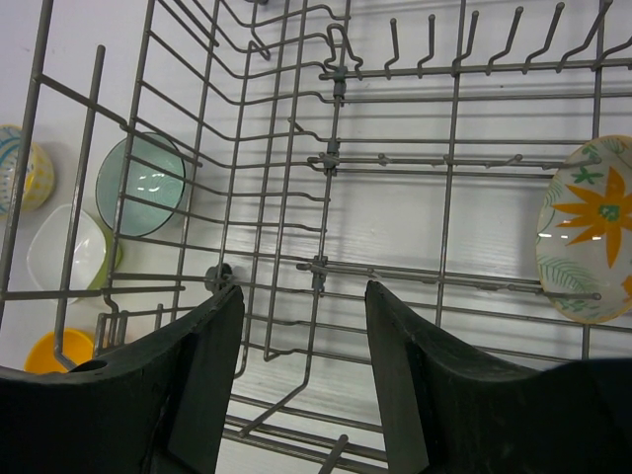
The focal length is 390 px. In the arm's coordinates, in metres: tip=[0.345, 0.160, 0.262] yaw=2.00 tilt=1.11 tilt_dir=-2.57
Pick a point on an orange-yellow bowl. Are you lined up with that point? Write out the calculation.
Orange-yellow bowl: at (41, 357)
Where the gripper would land if it went straight down: (383, 308)
Gap right in the image ≈ -0.368 m
Gap up in the image ≈ -0.047 m
Image right, in the arm's axes = (cos(yaw), sin(yaw)) = (cos(2.00), sin(2.00)) = (-0.416, 0.909)
Image up, in the arm's axes = (-sin(yaw), cos(yaw)) = (-0.909, -0.416)
Move = gap right × image right + gap up × image up = -0.368 × (-0.416, 0.909) + (-0.047) × (-0.909, -0.416) = (0.196, -0.315) m
Goal = tip + move = (0.345, 0.160) + (0.196, -0.315) = (0.541, -0.155) m
Length of the move = √(0.196² + (-0.315)²) = 0.371 m
Lined up (within 0.02 m)? 0.371 ≥ 0.02, so no
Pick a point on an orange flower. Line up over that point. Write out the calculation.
Orange flower: at (588, 232)
Where the gripper would land if it went straight down: (383, 308)
Gap right in the image ≈ 0.163 m
Gap up in the image ≈ 0.052 m
Image right, in the arm's axes = (cos(yaw), sin(yaw)) = (cos(2.00), sin(2.00)) = (-0.416, 0.909)
Image up, in the arm's axes = (-sin(yaw), cos(yaw)) = (-0.909, -0.416)
Move = gap right × image right + gap up × image up = 0.163 × (-0.416, 0.909) + 0.052 × (-0.909, -0.416) = (-0.115, 0.127) m
Goal = tip + move = (0.345, 0.160) + (-0.115, 0.127) = (0.230, 0.287) m
Length of the move = √((-0.115)² + 0.127²) = 0.171 m
Lined up to begin with (within 0.02 m)? 0.171 ≥ 0.02, so no
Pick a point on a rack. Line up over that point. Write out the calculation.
Rack: at (334, 158)
Where the gripper would land if it went straight down: (383, 308)
Gap right in the image ≈ -0.033 m
Gap up in the image ≈ 0.136 m
Image right, in the arm's axes = (cos(yaw), sin(yaw)) = (cos(2.00), sin(2.00)) = (-0.416, 0.909)
Image up, in the arm's axes = (-sin(yaw), cos(yaw)) = (-0.909, -0.416)
Move = gap right × image right + gap up × image up = -0.033 × (-0.416, 0.909) + 0.136 × (-0.909, -0.416) = (-0.110, -0.087) m
Goal = tip + move = (0.345, 0.160) + (-0.110, -0.087) = (0.235, 0.073) m
Length of the move = √((-0.110)² + (-0.087)²) = 0.140 m
Lined up to begin with (within 0.02 m)? 0.140 ≥ 0.02, so no
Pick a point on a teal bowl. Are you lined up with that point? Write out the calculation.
Teal bowl: at (143, 183)
Where the gripper would land if it went straight down: (383, 308)
Gap right in the image ≈ -0.263 m
Gap up in the image ≈ 0.146 m
Image right, in the arm's axes = (cos(yaw), sin(yaw)) = (cos(2.00), sin(2.00)) = (-0.416, 0.909)
Image up, in the arm's axes = (-sin(yaw), cos(yaw)) = (-0.909, -0.416)
Move = gap right × image right + gap up × image up = -0.263 × (-0.416, 0.909) + 0.146 × (-0.909, -0.416) = (-0.023, -0.300) m
Goal = tip + move = (0.345, 0.160) + (-0.023, -0.300) = (0.322, -0.140) m
Length of the move = √((-0.023)² + (-0.300)²) = 0.301 m
Lined up (within 0.02 m)? 0.301 ≥ 0.02, so no
